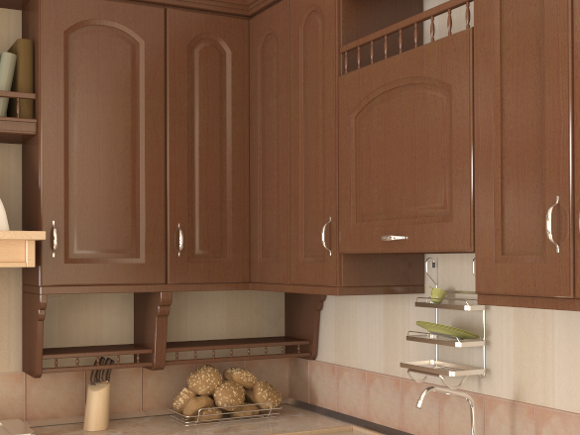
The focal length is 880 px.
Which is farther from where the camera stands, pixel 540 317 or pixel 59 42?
pixel 59 42

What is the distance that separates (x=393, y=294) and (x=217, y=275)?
23.9 inches

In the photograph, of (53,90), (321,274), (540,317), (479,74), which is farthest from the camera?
(53,90)

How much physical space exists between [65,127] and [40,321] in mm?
612

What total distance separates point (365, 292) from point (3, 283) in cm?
125

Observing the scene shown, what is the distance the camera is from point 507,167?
189cm

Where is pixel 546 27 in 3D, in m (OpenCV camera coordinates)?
(0.52, -0.38, 1.78)

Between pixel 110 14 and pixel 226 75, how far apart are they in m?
0.43

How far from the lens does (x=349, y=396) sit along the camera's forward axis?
9.86 feet

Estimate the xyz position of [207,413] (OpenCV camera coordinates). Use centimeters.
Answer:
(-28, 67, 300)

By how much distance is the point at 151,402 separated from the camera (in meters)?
3.16

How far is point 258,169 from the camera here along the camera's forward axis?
9.84ft

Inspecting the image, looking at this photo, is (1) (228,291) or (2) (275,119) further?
(1) (228,291)

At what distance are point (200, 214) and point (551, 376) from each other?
1.32 metres

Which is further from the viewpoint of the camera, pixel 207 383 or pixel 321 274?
pixel 207 383

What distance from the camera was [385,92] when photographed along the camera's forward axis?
2319mm

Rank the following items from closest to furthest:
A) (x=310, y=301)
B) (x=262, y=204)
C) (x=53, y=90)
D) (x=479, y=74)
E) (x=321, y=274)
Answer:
(x=479, y=74) < (x=321, y=274) < (x=53, y=90) < (x=262, y=204) < (x=310, y=301)

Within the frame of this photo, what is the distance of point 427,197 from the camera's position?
84.0 inches

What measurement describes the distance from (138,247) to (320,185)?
0.67 meters

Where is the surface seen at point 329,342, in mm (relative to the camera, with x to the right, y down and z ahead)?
(143, 451, 3153)

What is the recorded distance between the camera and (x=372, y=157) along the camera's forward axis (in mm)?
2361

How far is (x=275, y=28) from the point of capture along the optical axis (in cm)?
290

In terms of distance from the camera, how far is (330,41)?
257 centimetres
